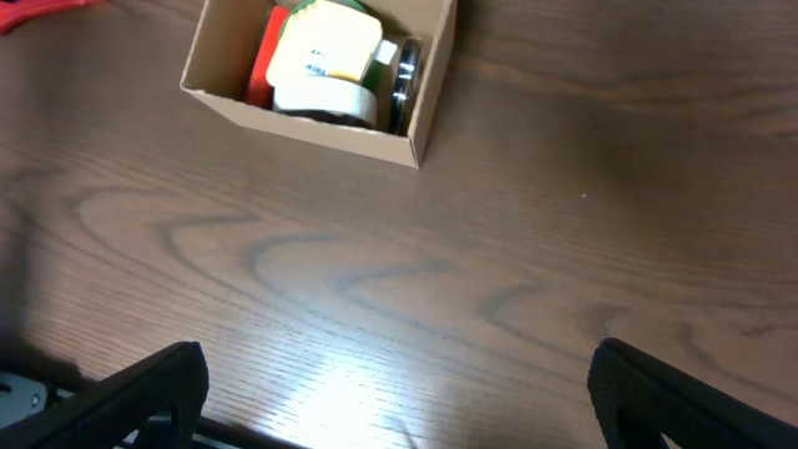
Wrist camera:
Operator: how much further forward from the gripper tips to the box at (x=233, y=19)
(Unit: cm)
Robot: 31.8cm.
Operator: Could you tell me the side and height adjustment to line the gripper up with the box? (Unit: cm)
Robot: 14.2cm left; 8.7cm up.
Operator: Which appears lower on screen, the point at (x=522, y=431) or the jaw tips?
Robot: The point at (x=522, y=431).
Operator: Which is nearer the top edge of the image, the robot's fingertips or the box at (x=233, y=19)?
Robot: The box at (x=233, y=19).
